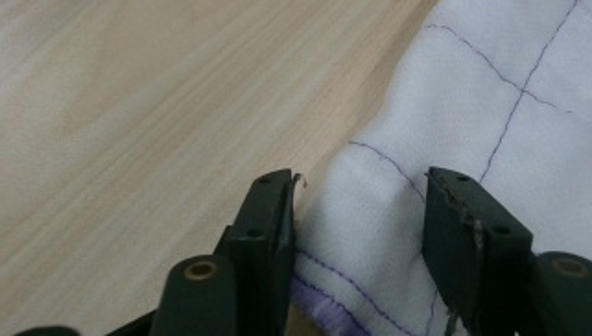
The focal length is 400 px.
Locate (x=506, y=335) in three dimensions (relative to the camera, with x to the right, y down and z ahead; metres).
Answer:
(0.039, 0.031, 0.070)

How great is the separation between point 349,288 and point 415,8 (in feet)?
0.349

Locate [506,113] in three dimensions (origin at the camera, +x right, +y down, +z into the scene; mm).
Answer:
(65, -17, 118)

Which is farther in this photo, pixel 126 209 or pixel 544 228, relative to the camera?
pixel 126 209

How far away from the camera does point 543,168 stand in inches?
4.20

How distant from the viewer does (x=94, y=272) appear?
0.112 m

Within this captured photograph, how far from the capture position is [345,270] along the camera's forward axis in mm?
89

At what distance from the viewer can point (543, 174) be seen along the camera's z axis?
106 mm

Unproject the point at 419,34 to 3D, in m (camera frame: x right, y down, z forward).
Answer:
(0.043, -0.046, 0.136)

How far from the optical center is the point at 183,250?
11.3 cm

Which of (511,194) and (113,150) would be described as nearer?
(511,194)

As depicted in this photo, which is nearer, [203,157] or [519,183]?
[519,183]

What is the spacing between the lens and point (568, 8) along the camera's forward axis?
14.1cm

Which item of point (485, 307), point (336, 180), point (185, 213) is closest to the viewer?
point (485, 307)

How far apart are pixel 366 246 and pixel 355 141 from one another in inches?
1.15

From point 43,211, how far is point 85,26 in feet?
0.221

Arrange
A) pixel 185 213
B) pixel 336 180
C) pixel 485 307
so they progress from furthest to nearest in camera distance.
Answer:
pixel 185 213 → pixel 336 180 → pixel 485 307

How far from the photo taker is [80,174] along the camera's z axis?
0.124 meters

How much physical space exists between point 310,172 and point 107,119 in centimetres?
6.7

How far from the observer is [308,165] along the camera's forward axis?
12.1cm

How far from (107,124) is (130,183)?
22mm

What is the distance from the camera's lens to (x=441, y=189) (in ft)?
0.287

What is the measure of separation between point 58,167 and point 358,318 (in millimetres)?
99
